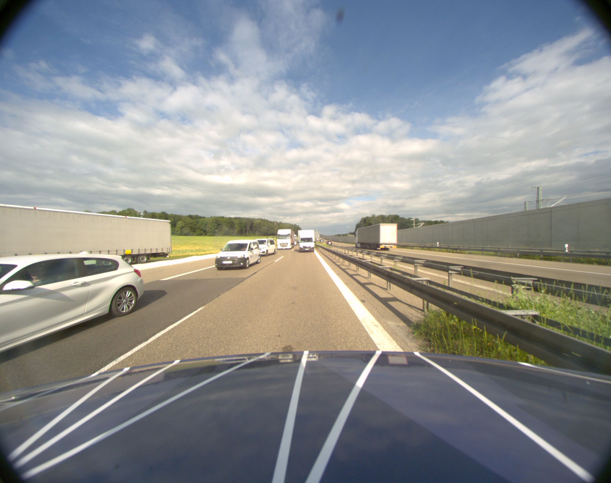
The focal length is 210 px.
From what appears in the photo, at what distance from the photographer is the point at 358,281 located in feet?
28.3

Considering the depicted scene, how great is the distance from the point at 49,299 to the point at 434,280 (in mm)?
10650

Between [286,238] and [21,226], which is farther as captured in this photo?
[286,238]

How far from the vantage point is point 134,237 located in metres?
18.1

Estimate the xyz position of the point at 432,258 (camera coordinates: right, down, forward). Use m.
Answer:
(11.16, 1.28, 18.97)

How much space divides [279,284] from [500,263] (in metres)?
15.8

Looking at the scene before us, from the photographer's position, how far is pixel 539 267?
42.2 feet

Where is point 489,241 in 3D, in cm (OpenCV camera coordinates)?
(2505, -33, 2940)

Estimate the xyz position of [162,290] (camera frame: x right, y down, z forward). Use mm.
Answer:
(-5318, 1736, 7924)

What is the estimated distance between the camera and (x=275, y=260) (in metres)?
19.2

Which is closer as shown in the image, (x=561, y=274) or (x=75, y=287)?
(x=75, y=287)

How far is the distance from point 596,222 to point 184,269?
3351 centimetres

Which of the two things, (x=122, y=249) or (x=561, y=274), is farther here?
(x=122, y=249)

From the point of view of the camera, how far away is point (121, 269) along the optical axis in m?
4.95

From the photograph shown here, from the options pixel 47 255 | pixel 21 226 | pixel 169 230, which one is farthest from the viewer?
pixel 169 230

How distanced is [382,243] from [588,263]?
58.1 feet

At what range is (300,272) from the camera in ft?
37.4

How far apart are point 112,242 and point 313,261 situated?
51.2 feet

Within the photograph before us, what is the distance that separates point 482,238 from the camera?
100 ft

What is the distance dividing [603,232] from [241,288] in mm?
29311

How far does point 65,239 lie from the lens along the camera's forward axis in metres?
14.0

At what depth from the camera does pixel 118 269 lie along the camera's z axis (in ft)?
16.0

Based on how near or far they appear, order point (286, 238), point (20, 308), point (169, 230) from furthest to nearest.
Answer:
point (286, 238)
point (169, 230)
point (20, 308)
